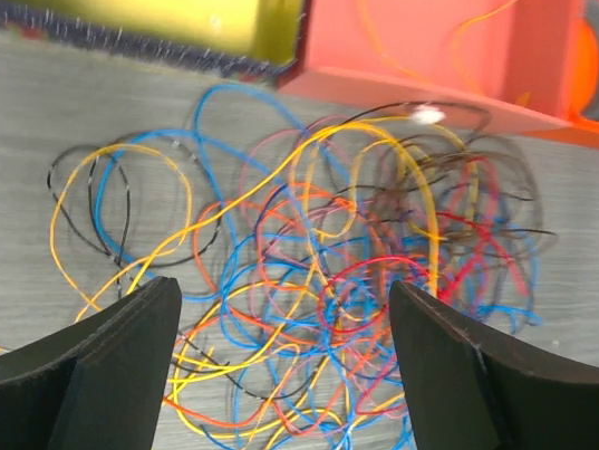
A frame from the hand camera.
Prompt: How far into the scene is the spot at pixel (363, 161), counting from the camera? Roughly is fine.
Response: 308 mm.

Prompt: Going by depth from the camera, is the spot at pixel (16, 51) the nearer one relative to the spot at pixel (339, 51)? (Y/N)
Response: Y.

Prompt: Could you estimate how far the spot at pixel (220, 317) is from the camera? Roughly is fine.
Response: 276 mm.

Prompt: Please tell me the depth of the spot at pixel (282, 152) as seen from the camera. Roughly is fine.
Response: 288 mm.

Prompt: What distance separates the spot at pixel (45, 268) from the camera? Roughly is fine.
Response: 244 mm.

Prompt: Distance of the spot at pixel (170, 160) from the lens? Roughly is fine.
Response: 263 mm.

